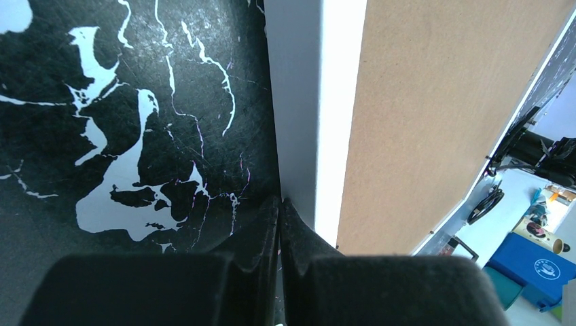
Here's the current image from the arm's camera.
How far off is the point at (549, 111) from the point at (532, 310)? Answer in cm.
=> It comes to 200.5 cm.
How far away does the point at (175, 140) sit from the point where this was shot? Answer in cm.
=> Maybe 9.5 cm.
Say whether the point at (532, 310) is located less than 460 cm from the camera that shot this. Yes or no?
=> yes
